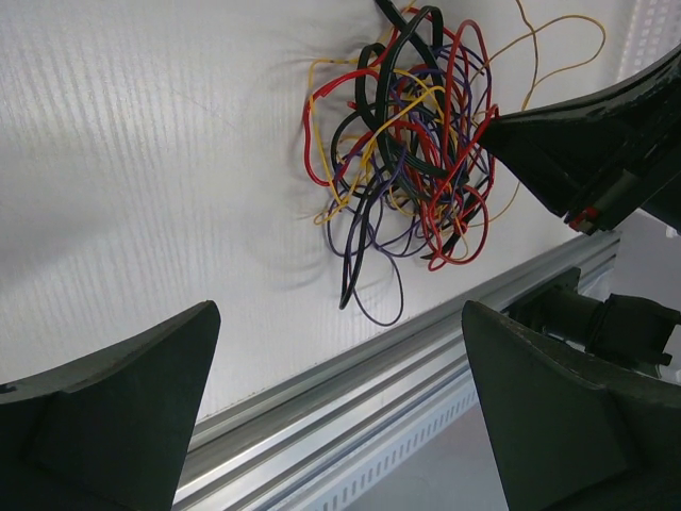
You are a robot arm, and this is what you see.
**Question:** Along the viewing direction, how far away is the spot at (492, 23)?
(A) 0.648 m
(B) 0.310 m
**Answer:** (B)

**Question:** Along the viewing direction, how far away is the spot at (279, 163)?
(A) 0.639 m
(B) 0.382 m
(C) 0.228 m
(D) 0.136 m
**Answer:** (C)

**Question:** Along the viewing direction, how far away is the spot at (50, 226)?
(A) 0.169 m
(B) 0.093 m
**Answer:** (A)

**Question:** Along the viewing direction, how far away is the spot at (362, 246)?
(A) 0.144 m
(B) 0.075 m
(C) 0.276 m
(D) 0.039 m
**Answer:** (C)

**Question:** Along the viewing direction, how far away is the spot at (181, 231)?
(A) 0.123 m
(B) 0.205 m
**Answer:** (B)

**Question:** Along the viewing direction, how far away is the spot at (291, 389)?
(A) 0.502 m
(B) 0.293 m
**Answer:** (B)

